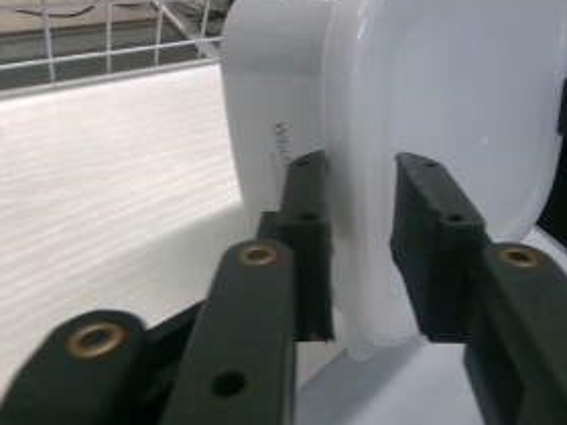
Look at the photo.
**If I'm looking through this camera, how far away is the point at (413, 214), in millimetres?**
87 mm

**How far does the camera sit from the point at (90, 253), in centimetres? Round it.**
38 cm

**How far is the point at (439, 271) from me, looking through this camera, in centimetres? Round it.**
8 cm

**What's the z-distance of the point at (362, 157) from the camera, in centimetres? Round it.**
11 cm

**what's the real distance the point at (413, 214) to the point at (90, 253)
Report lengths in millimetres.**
345 mm

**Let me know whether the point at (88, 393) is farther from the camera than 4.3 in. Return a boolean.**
false

